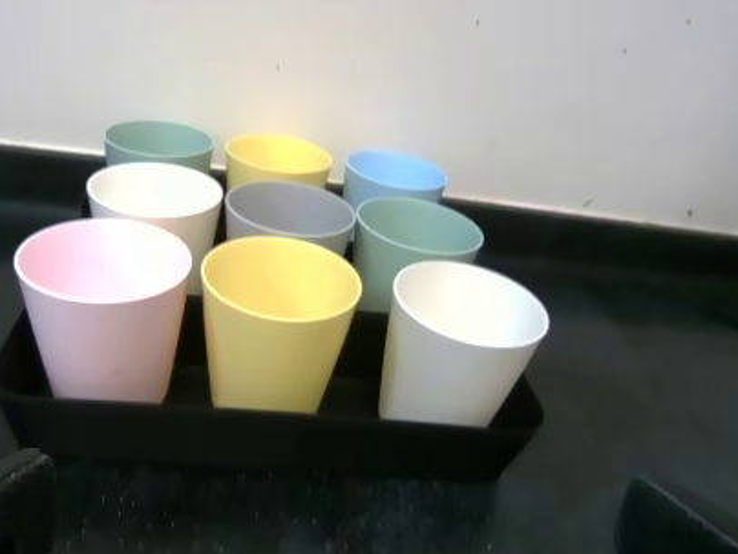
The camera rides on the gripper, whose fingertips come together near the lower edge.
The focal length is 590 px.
After going 0.11 m forward, am I still short of the tray @ (x=265, y=439)?
=> Yep.
sideways move needed to align with the tray @ (x=265, y=439)? Tell me briefly.
=> 0.028 m to the left, roughly.
